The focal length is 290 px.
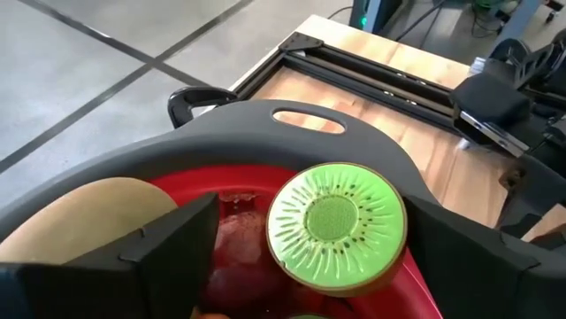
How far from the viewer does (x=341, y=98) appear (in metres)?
0.463

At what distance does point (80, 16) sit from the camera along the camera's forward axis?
7.130 feet

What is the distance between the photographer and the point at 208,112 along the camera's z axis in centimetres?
13.1

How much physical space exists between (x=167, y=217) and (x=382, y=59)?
20.69 inches

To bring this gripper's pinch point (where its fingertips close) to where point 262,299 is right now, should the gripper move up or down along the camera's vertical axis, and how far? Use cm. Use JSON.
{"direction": "down", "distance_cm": 3.4}

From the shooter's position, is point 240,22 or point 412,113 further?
point 240,22

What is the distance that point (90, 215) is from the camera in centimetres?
8.6

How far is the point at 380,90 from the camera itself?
452mm

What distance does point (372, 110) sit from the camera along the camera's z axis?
0.450 meters

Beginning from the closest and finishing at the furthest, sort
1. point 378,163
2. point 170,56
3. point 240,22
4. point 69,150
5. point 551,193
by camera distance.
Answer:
point 378,163, point 551,193, point 69,150, point 170,56, point 240,22

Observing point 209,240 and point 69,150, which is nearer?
point 209,240

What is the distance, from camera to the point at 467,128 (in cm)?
22.3

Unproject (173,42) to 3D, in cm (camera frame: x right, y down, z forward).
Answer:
(-78.2, -83.5, 200.2)

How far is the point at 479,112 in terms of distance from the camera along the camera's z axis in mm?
185

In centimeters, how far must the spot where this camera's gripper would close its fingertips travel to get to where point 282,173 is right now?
2.7

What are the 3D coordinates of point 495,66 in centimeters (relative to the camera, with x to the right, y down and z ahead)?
(36.1, -16.4, 48.5)

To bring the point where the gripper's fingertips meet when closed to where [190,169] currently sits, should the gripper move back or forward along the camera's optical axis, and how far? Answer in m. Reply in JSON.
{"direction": "forward", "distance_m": 0.019}

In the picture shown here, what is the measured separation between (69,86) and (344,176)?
82.87 inches

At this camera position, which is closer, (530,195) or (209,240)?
(209,240)

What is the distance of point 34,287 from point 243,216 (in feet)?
0.270

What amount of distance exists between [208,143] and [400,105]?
38.9 centimetres

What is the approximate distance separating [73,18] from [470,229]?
2.888 metres

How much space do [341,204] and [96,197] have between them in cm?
8.1

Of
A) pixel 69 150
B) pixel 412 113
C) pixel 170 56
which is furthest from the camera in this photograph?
pixel 170 56

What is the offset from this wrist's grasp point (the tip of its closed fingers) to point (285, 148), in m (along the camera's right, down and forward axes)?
(-0.010, -0.025, 0.013)

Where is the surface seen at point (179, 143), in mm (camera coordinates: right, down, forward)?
(-45, -8, 122)

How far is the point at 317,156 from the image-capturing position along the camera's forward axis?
0.120 meters
